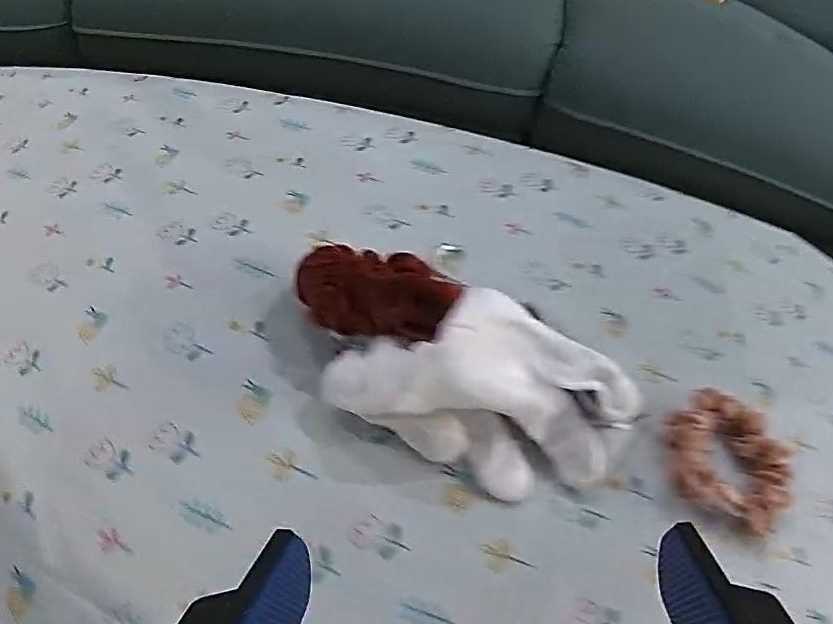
(1) Which direction, left or right, is a sideways-moving arm going if it passes over the pink scrunchie at <727, 459> before the white glove at <479, 401>? Format: JSON
Solution: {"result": "left"}
(2) If tape were laid horizontally from the left edge of the picture, which would it reach using less tape, the dark red scrunchie at <372, 289> or the pink scrunchie at <727, 459>? Format: JSON
Solution: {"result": "the dark red scrunchie"}
(3) Rotate this image 180 degrees: would the dark red scrunchie at <372, 289> then appear higher than the white glove at <479, 401>? Format: JSON
Solution: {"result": "no"}
